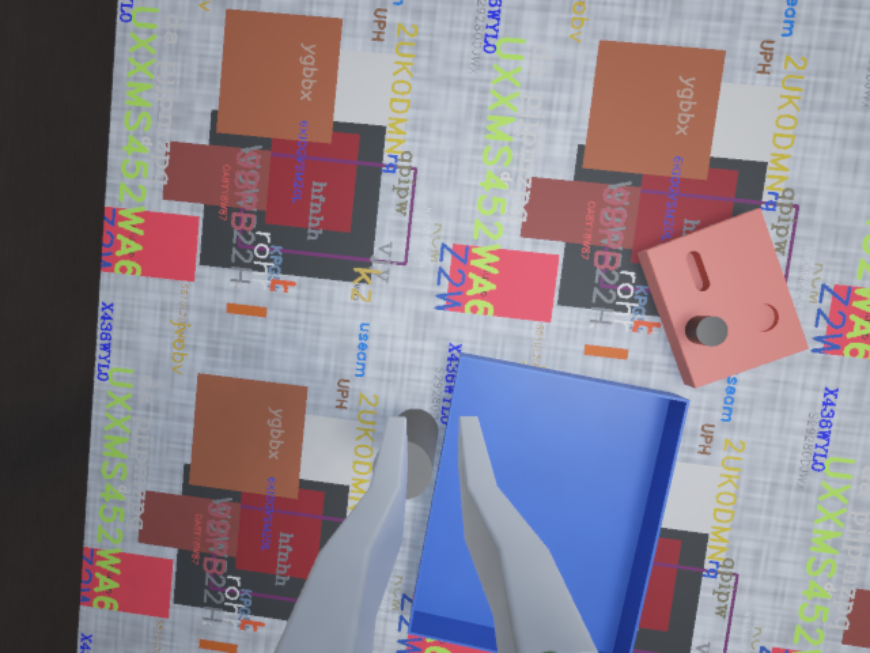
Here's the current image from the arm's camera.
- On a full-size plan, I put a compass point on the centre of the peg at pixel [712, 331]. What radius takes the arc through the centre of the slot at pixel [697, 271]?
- 4cm.
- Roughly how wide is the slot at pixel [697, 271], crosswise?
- 1cm.
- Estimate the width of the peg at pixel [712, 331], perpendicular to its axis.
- 2cm.
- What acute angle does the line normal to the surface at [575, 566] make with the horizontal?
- 90°.
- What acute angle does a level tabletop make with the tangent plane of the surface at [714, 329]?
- 0°.
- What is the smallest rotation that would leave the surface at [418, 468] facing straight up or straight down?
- 0°.
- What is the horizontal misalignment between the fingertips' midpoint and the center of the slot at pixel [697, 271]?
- 17cm.
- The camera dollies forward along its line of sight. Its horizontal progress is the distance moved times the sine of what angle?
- 5°.
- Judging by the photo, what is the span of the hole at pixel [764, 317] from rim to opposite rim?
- 2cm.
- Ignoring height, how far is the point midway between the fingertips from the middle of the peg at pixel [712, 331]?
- 16cm.
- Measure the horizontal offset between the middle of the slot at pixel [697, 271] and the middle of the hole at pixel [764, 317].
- 5cm.
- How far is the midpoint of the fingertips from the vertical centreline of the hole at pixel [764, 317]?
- 20cm.
